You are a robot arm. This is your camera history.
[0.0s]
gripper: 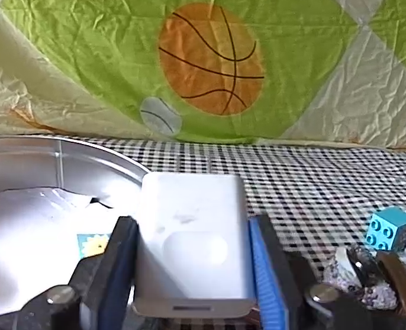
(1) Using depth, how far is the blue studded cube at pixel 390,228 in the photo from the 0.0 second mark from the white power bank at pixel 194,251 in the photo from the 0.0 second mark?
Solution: 0.249 m
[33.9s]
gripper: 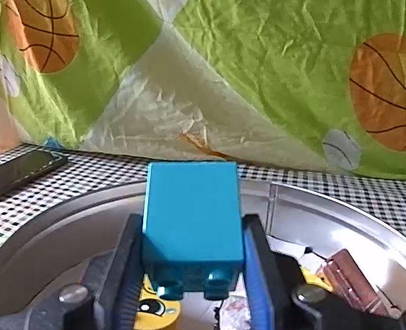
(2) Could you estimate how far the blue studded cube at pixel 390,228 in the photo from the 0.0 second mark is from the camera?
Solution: 0.289 m
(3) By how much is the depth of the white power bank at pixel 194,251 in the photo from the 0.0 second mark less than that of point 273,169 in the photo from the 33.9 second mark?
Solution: 0.400 m
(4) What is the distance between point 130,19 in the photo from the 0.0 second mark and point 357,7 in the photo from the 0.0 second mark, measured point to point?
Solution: 0.344 m
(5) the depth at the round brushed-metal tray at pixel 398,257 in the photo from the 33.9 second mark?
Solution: 0.213 m
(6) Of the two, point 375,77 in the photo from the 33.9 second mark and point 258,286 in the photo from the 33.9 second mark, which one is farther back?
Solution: point 375,77 in the photo from the 33.9 second mark
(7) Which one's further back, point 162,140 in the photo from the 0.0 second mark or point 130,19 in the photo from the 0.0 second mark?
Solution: point 162,140 in the photo from the 0.0 second mark
